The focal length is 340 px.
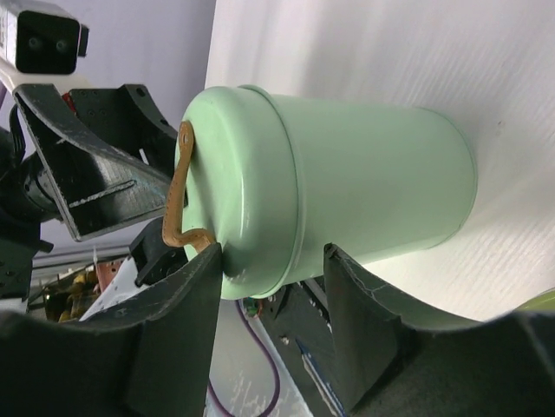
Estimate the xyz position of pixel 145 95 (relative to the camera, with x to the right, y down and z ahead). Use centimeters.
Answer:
(-10.4, -9.0, 26.6)

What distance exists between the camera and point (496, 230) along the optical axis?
0.201 m

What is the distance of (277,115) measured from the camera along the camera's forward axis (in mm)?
143

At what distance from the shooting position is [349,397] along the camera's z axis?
0.094 meters

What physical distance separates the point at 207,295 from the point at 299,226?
1.95 inches

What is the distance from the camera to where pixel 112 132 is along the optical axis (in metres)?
0.245

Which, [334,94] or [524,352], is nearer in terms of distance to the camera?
[524,352]

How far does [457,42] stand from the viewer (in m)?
0.210

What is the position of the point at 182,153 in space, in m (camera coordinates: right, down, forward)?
(-0.045, -0.027, 0.161)

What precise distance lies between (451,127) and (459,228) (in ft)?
0.209

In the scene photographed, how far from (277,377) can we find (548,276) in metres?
0.345

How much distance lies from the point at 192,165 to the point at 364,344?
12.0 cm

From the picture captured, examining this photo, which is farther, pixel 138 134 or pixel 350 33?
pixel 350 33

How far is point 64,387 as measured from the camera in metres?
0.042

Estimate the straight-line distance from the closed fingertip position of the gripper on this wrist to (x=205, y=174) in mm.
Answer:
46

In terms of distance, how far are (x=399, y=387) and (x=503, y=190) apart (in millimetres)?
177

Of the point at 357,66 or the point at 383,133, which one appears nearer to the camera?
the point at 383,133

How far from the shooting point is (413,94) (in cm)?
24.0

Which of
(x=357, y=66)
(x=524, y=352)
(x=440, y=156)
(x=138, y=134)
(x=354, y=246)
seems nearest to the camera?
(x=524, y=352)

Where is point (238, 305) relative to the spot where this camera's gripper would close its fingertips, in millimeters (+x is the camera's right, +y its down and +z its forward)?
(-58, 131, 374)

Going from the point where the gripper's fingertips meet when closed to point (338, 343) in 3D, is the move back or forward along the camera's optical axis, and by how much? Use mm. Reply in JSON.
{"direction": "back", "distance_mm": 39}

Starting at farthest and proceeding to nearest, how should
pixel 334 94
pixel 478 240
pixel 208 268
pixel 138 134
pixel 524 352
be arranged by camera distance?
pixel 334 94
pixel 138 134
pixel 478 240
pixel 208 268
pixel 524 352

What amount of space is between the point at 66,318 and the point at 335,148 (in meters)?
0.883

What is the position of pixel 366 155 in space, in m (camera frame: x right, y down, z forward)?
(0.041, -0.025, 0.156)

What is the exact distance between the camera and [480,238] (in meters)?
0.209

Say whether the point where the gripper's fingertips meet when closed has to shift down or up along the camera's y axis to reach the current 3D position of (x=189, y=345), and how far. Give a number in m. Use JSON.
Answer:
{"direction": "down", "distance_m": 0.018}

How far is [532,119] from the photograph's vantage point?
0.590 ft
